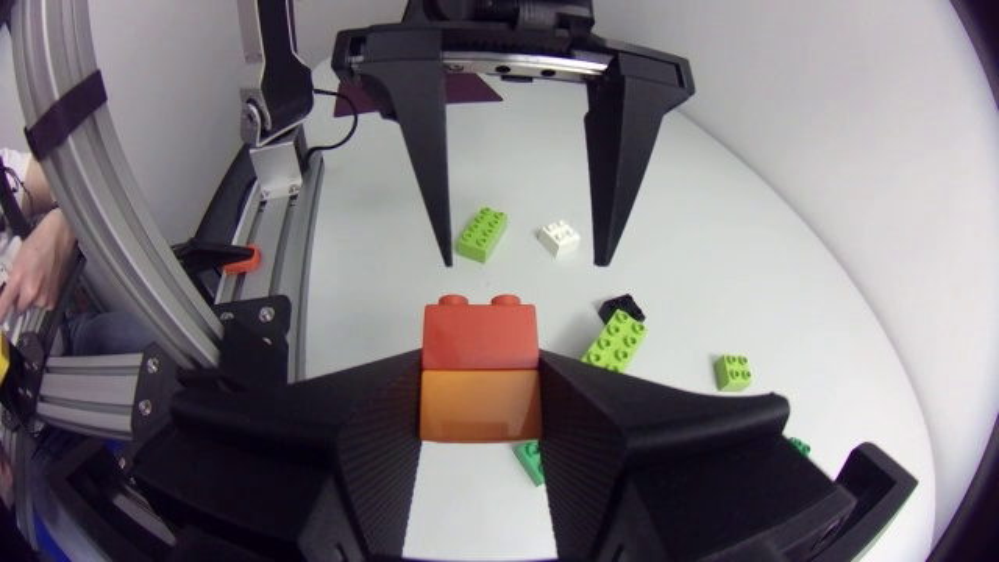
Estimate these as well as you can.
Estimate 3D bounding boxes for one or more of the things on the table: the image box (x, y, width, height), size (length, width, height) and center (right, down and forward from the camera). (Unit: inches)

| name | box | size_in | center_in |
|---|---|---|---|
| lime green toy brick | [713, 354, 39, 38] | [1.4, 1.2, 0.9] | [8.9, 3.7, 11.1] |
| lime green toy brick | [456, 208, 51, 56] | [2.3, 1.4, 0.9] | [-0.6, -1.8, 14.5] |

